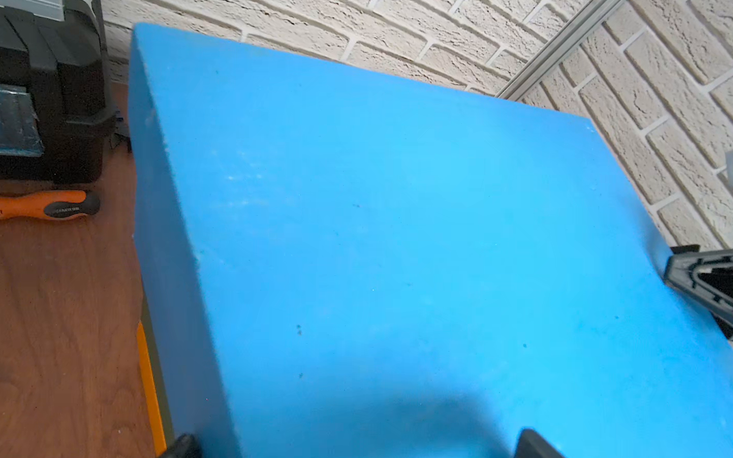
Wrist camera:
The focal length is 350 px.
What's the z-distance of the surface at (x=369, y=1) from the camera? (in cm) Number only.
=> 55.7
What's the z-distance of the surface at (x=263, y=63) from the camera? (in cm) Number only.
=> 12.7
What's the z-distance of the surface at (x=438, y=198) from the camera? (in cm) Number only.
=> 14.0
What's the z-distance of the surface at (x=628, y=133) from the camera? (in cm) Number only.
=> 66.0
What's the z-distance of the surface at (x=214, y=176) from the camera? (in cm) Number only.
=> 9.5
